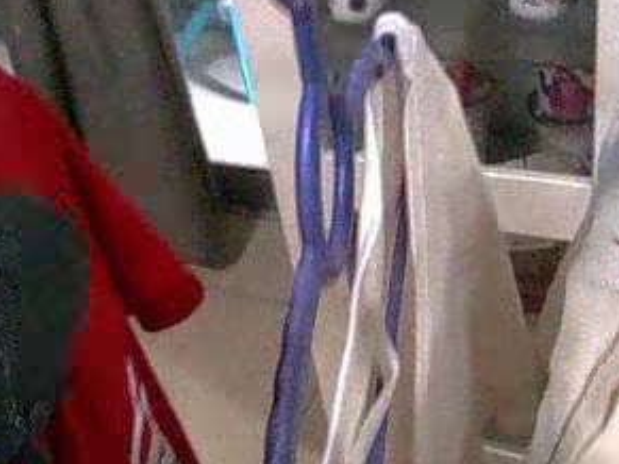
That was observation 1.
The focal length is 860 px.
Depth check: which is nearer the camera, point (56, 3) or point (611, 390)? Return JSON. {"value": "point (611, 390)"}
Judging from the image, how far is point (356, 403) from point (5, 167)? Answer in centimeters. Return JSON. {"value_cm": 15.7}
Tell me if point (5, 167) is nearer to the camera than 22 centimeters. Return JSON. {"value": false}
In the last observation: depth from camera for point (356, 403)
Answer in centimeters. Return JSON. {"value_cm": 21.0}
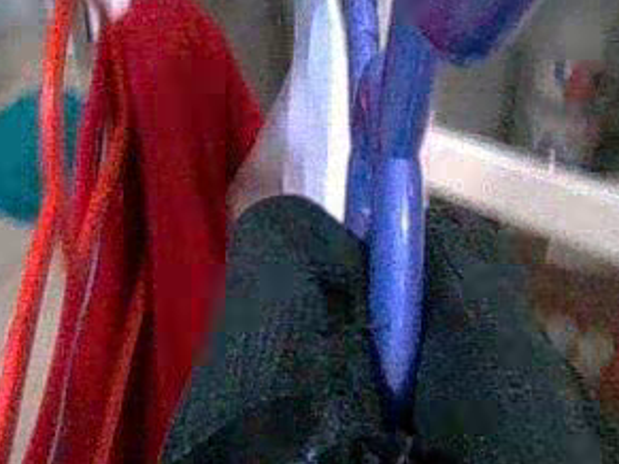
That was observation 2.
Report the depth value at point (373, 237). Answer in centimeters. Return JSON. {"value_cm": 7.9}
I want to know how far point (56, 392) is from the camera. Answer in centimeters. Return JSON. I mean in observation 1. {"value_cm": 8.9}
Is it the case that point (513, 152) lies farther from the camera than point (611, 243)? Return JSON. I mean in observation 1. {"value": true}
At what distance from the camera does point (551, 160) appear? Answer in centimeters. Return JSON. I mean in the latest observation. {"value_cm": 84.2}
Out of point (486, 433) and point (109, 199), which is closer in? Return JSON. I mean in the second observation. {"value": "point (486, 433)"}
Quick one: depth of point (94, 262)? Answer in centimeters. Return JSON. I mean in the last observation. {"value_cm": 23.5}
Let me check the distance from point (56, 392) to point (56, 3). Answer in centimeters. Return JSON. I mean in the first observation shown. {"value_cm": 110.9}
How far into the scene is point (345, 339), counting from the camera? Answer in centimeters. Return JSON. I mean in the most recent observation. {"value_cm": 7.0}
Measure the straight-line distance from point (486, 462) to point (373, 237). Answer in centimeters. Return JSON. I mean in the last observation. {"value_cm": 2.4}
